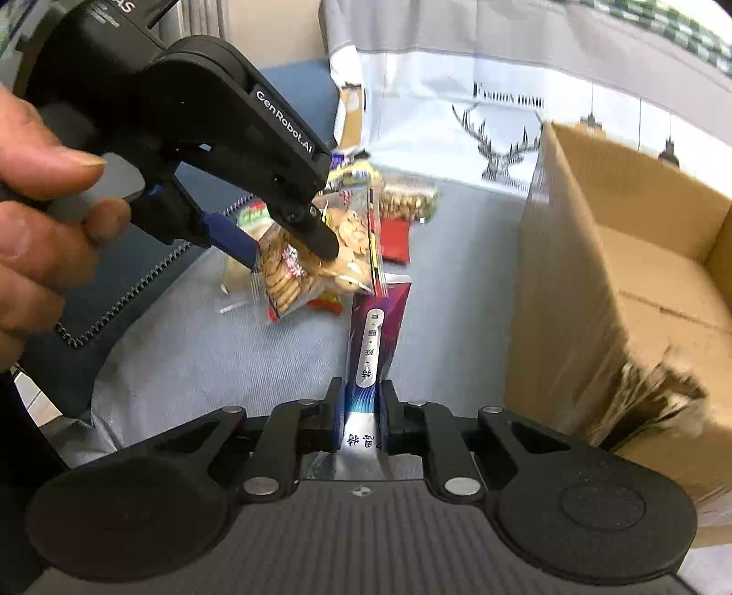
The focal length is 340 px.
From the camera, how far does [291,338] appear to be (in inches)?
9.63

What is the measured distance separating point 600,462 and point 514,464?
0.020 metres

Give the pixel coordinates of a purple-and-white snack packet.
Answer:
(378,330)

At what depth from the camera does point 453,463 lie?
6.4 centimetres

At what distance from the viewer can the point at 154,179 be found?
13.0 centimetres

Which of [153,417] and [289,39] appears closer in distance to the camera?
[153,417]

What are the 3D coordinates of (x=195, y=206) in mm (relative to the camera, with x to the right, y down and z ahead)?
(-99, -60, 179)

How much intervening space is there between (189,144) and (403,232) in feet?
0.812

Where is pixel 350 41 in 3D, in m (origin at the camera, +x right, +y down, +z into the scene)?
(-0.020, -0.458, 0.459)

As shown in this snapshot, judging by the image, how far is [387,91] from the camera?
0.532 meters

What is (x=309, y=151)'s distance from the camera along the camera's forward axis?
12.7 centimetres

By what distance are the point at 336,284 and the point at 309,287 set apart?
17mm

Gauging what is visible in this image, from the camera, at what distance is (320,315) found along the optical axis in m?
0.262

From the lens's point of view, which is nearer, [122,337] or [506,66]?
[122,337]

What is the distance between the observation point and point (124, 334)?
0.737 ft

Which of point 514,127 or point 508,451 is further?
point 514,127

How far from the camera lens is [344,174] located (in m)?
0.412

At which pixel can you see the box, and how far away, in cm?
[632, 293], 23.7 cm

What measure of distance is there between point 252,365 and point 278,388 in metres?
0.028
